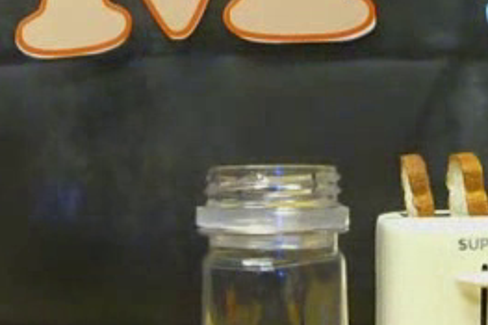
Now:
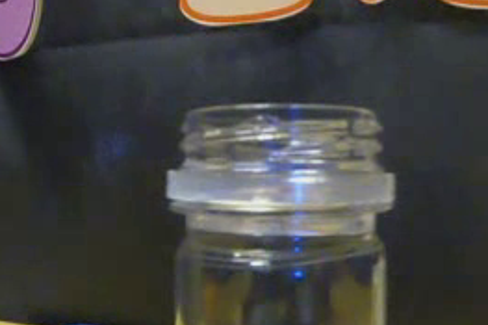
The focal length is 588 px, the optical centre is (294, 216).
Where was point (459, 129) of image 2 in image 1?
[246, 146]
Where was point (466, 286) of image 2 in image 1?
hidden
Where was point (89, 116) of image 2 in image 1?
out of view
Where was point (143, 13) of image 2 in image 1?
out of view
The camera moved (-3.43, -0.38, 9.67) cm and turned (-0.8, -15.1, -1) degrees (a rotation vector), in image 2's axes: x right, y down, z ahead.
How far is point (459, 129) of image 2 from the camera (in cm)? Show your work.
In image 1: (246, 146)
Lens distortion: too large to triangulate
Depth: about 50.2 cm
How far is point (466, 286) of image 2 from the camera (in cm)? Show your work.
In image 1: hidden, so can't triangulate
Depth: about 52.3 cm
